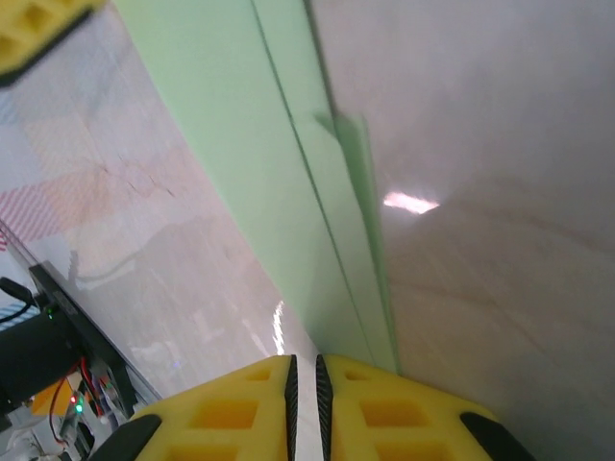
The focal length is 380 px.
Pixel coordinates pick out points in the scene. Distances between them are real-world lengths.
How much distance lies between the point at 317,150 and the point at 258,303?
0.185 feet

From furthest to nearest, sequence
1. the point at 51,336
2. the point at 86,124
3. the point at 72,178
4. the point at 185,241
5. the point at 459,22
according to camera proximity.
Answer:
the point at 51,336
the point at 72,178
the point at 86,124
the point at 185,241
the point at 459,22

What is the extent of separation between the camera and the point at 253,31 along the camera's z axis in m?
0.062

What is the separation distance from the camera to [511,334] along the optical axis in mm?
57

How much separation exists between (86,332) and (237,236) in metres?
0.266

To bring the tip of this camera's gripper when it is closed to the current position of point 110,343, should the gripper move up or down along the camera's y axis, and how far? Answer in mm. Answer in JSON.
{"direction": "down", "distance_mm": 50}

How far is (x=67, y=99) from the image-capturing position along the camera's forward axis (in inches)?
5.84

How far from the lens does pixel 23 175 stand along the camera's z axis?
0.269 m

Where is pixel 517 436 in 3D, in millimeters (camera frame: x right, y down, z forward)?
(36, 35, 63)

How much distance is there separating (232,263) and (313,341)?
0.034m

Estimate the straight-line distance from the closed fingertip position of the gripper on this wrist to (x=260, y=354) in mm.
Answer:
29

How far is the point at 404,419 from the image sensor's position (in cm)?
6.9

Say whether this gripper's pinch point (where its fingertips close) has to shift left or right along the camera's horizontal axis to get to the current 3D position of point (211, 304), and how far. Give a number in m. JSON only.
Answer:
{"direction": "left", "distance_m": 0.033}

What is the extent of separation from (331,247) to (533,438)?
0.046 meters

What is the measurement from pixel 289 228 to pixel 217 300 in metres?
0.058

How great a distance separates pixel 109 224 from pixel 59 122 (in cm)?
5.0

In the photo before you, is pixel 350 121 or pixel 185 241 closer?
pixel 350 121

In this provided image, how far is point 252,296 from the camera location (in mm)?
107

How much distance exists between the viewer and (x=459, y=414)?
0.203ft

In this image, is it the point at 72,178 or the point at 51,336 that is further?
the point at 51,336

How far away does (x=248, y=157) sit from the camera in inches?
2.98

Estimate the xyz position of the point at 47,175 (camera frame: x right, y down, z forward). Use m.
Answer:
(-0.150, -0.033, 0.219)

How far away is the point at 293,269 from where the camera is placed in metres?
0.082

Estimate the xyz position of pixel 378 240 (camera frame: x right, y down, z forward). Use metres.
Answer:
(0.013, 0.002, 0.067)

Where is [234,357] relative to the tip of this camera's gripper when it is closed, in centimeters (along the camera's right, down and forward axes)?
(-2.5, 0.9, 3.9)

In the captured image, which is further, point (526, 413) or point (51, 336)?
point (51, 336)

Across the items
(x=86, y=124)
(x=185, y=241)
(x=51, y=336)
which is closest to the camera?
(x=185, y=241)
